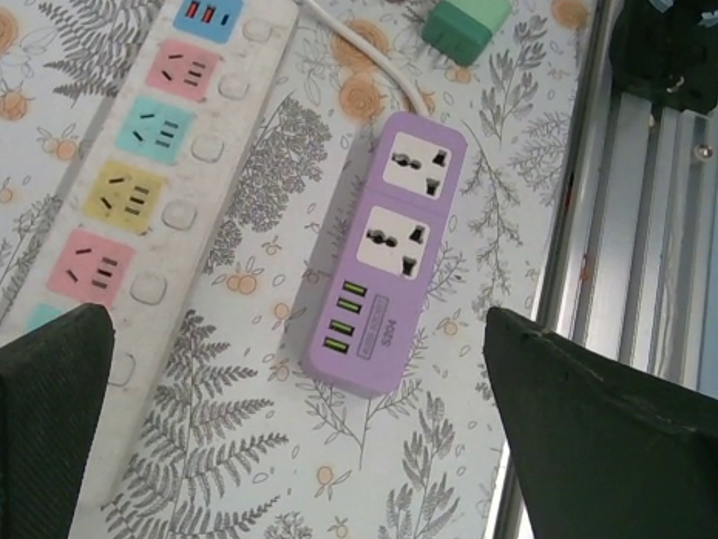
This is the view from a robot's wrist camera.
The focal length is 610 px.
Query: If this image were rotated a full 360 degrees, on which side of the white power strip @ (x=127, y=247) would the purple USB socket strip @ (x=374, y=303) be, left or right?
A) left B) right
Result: B
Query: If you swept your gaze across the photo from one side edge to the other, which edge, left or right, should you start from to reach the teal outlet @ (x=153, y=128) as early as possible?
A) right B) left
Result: B
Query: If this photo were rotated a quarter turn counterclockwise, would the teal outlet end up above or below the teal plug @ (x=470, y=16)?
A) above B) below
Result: B
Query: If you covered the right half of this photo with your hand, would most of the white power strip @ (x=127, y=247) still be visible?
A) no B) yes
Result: B
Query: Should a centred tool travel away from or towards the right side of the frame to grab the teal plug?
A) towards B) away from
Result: A
